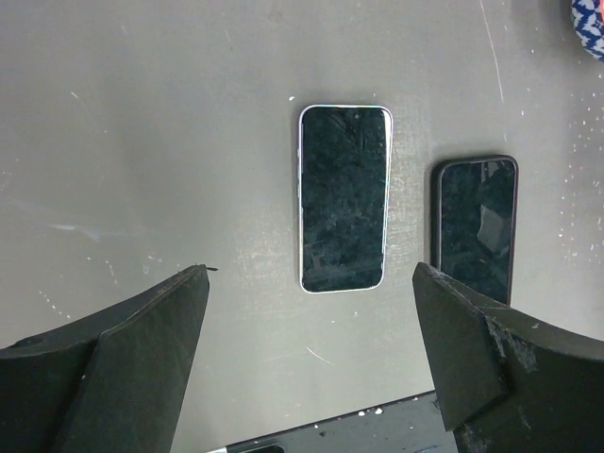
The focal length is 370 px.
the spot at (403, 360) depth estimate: 34.4 cm
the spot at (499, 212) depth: 31.2 cm
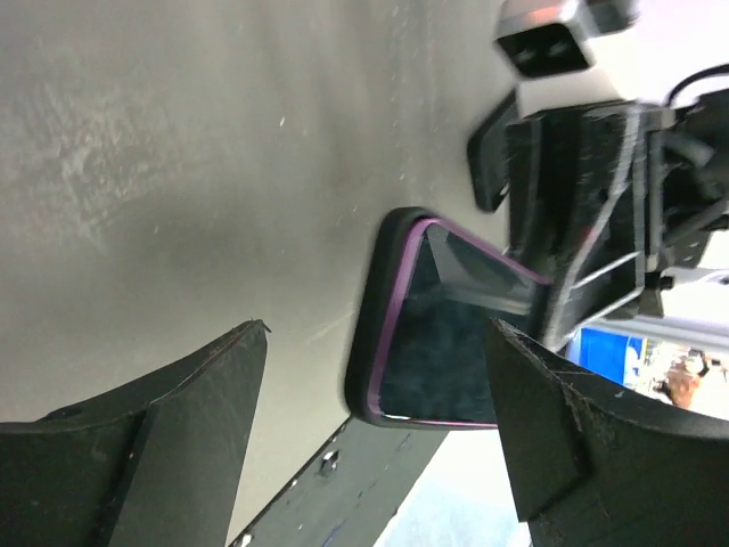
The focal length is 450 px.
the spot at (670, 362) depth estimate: 126.6 cm
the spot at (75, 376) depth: 16.0 cm
